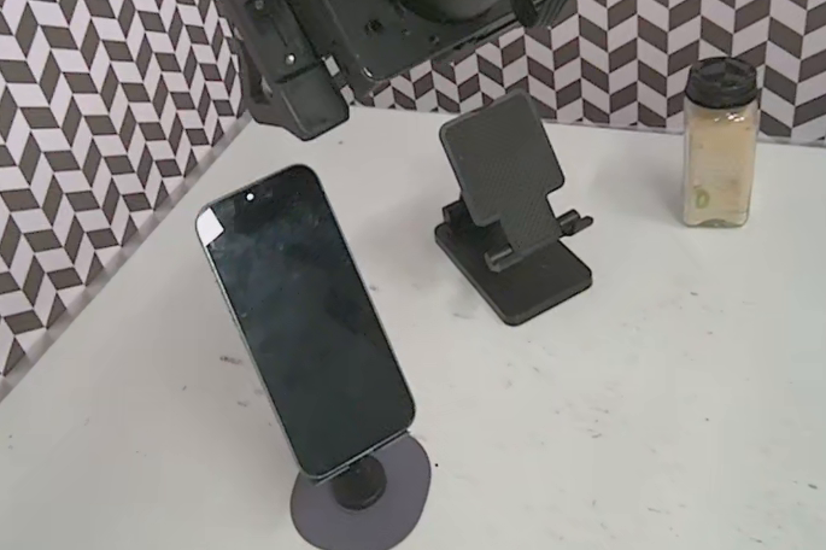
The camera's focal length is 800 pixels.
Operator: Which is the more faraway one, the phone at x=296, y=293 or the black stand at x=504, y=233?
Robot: the black stand
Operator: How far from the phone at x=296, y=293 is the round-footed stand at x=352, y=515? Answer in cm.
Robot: ~13.2 cm
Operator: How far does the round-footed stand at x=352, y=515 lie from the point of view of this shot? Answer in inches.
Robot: ~18.4 in
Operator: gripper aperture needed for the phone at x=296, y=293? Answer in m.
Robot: ~0.071 m
